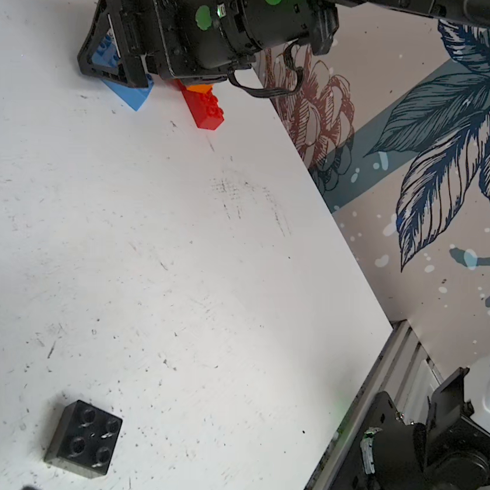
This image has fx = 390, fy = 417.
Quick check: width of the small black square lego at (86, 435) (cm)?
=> ~3.5 centimetres
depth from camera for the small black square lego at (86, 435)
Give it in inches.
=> ~9.0 inches
